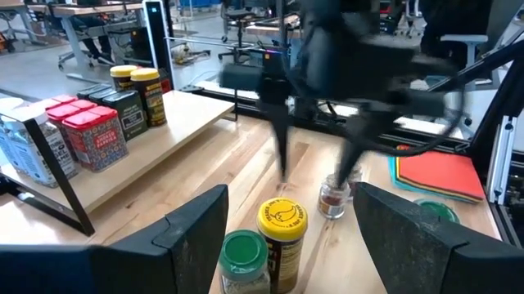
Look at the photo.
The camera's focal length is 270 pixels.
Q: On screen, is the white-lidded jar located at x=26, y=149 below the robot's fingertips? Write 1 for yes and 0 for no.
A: 0
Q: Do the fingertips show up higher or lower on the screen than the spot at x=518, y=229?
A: higher
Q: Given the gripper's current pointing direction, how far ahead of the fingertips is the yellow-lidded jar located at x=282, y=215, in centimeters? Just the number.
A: 11.3
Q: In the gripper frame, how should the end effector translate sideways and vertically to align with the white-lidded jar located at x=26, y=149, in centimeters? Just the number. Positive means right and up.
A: (-33.2, -6.6)
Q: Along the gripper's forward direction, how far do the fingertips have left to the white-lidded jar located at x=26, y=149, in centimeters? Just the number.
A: 23.5
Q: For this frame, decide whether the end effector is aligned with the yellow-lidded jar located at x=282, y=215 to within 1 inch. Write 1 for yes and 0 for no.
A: 0
